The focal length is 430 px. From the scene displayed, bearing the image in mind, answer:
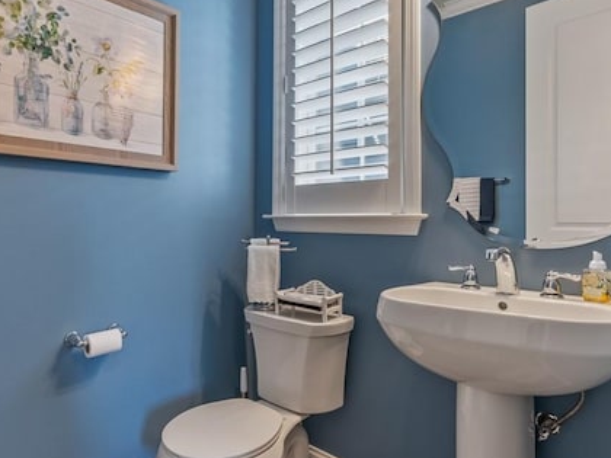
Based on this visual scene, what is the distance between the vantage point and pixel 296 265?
72.8 inches

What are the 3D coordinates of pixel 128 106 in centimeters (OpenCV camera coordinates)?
(-63, -44, 147)

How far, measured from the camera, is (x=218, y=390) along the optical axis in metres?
1.83

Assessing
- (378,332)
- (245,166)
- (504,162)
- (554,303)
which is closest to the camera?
(554,303)

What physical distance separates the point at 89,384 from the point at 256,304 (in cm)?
66

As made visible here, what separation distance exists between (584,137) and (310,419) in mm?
1395

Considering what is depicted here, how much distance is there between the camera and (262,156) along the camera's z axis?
194 centimetres

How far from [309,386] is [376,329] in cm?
32

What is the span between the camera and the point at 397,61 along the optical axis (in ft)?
5.00

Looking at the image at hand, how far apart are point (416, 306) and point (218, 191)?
1.02 meters

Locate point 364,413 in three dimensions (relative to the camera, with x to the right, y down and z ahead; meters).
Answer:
(0.21, 0.69, 1.66)

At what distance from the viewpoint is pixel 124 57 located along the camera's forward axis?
4.77 ft

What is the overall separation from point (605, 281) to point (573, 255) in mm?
107

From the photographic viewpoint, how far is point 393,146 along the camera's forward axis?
155 centimetres

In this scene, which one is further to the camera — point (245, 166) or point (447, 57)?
point (245, 166)

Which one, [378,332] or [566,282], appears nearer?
[566,282]

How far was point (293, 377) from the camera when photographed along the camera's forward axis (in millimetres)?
1543

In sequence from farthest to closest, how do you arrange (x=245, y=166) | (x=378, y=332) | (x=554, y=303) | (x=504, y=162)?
(x=245, y=166)
(x=378, y=332)
(x=504, y=162)
(x=554, y=303)

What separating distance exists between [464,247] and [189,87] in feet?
3.82

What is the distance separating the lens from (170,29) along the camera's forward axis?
5.19ft

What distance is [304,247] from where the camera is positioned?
1.81 m

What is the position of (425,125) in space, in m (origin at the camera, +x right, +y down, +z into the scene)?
(0.38, -0.34, 1.49)

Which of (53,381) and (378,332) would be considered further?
(378,332)
